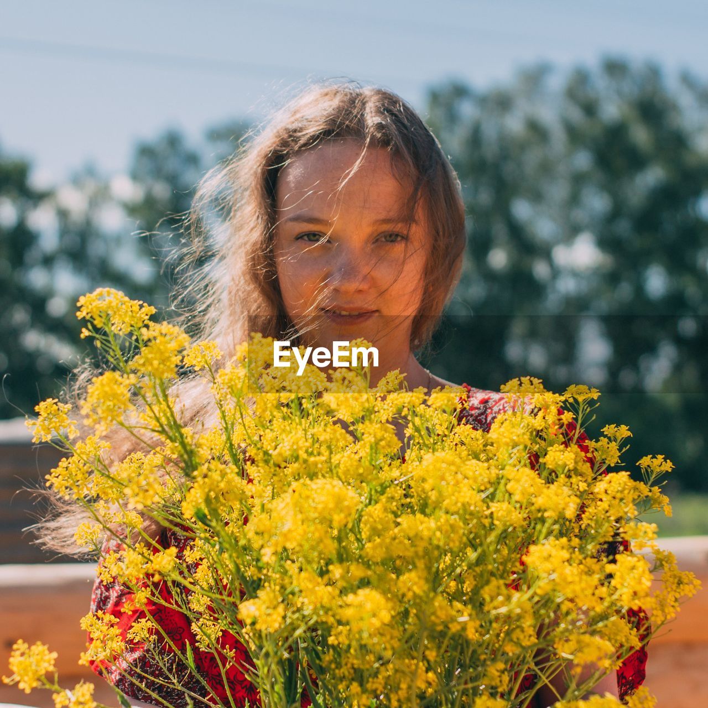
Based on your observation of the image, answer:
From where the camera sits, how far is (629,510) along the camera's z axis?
64 centimetres

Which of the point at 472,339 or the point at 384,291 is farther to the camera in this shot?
the point at 472,339

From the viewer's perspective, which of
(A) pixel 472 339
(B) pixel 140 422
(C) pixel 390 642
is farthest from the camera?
(A) pixel 472 339

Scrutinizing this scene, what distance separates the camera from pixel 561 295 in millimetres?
18797

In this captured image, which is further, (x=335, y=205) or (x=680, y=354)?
(x=680, y=354)

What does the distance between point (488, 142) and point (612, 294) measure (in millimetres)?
4642

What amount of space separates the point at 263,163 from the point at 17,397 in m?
17.4

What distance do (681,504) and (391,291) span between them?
16861 mm

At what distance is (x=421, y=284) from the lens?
1376 mm

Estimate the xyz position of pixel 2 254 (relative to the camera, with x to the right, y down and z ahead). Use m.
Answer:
(-8.43, -2.38, 19.31)

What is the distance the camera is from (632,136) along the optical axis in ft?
60.7

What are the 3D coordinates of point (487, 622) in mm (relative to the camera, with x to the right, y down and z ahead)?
(102, 206, 617)

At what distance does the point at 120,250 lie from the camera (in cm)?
1925

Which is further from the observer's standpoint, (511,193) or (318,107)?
(511,193)

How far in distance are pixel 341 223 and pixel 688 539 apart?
1706 mm

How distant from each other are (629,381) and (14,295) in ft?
47.3

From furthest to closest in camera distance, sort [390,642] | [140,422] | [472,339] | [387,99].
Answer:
[472,339]
[387,99]
[140,422]
[390,642]

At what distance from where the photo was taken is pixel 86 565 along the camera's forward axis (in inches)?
89.4

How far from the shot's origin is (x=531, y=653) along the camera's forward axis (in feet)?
2.05

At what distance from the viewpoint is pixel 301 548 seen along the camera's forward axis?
1.92 feet

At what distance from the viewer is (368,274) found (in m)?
1.19

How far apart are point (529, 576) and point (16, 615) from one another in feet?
5.83

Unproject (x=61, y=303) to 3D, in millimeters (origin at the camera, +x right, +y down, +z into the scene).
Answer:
(-6891, -1178, 18953)
